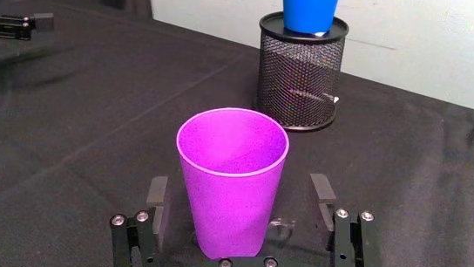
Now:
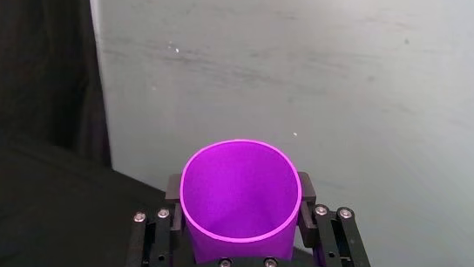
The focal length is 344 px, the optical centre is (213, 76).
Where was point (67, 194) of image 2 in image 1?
[124, 36]
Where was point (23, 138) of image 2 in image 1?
[75, 1]
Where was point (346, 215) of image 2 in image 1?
on the gripper
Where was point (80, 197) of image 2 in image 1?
[137, 38]
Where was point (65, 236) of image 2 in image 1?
[128, 61]
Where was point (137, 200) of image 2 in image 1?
[191, 41]
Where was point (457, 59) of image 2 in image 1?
out of view
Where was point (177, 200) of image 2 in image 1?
on the gripper
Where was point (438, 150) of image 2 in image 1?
out of view
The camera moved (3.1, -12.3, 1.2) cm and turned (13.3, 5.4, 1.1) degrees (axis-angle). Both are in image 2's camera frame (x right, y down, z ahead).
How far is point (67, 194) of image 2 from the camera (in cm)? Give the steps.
Same point in image 1: (124, 36)
Lens distortion: small
Corrected for the turn = (124, 36) rotated by (-13.3, -5.4, -1.1) degrees = (88, 118)
Shift in y = 118 - 194 = -76 px
Pixels from centre = 118 - 76 = 42 px
Depth = (focal length * move down - pixels from centre * move ahead) / shift = (344 * (-12.3) - 42 * 1.2) / (-76) = (-4231.2 - 50.4) / (-76) = -4281.6 / (-76) = 56.3 cm
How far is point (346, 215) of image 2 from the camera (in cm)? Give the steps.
Same point in image 1: it moves with the camera, so can't triangulate
Estimated depth ≈ 13.7 cm
